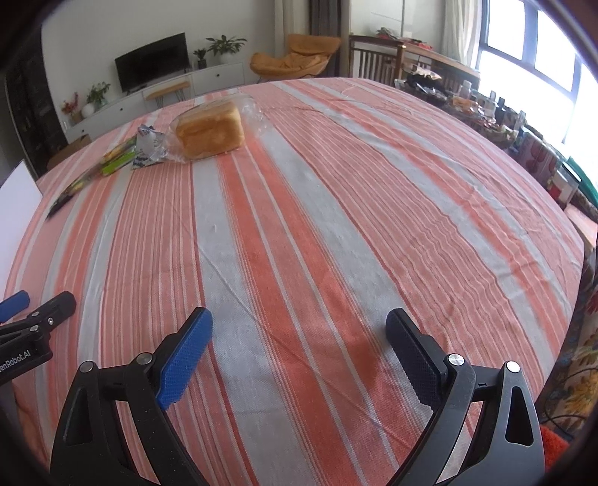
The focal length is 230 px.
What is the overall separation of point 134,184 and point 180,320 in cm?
18.7

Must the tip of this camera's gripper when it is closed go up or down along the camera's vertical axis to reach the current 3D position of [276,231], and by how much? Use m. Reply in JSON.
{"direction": "up", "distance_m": 0.046}

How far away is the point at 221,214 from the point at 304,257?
0.244 feet

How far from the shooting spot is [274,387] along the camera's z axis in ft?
0.311

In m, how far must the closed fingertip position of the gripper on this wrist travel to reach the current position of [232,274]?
0.044

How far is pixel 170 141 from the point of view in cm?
19.7

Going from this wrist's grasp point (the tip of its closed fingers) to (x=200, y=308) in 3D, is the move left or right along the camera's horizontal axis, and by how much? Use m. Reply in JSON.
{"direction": "left", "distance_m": 0.048}

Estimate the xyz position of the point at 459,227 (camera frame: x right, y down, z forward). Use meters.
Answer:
(0.135, -0.016, 0.155)

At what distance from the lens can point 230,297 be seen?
0.412ft

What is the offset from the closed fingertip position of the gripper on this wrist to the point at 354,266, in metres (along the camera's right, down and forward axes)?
(0.035, -0.024, 0.008)

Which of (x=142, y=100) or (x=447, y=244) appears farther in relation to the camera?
(x=142, y=100)

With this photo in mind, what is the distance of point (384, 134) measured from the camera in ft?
0.854

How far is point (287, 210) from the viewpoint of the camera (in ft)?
0.554

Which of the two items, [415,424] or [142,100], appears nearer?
[415,424]

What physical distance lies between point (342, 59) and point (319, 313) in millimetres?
2638

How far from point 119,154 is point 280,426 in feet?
1.162

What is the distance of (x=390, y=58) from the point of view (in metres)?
1.312

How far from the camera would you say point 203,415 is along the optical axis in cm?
8.3

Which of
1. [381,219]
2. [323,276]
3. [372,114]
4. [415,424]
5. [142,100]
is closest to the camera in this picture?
[415,424]

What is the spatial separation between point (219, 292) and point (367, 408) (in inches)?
4.00

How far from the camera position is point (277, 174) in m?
0.199

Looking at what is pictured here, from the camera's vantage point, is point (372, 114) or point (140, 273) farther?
point (372, 114)

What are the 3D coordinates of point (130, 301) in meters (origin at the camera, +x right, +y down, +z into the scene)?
(-0.110, 0.036, 0.121)

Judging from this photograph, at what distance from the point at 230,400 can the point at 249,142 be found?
0.248 metres

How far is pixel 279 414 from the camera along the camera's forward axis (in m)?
0.086

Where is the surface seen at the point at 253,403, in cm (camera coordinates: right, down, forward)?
(-2.0, 7.4, 8.9)

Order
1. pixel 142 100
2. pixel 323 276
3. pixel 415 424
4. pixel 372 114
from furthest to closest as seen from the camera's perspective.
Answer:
pixel 142 100, pixel 372 114, pixel 323 276, pixel 415 424
